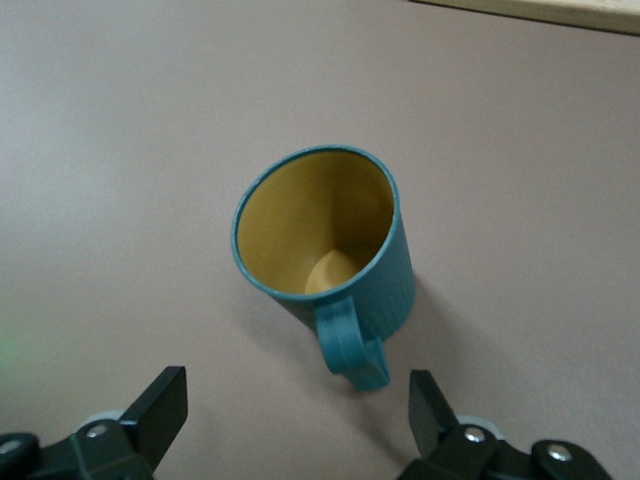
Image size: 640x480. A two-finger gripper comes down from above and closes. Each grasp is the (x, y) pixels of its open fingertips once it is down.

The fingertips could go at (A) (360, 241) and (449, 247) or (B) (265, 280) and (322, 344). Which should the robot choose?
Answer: A

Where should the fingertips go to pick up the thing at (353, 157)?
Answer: [[265, 317], [424, 227]]

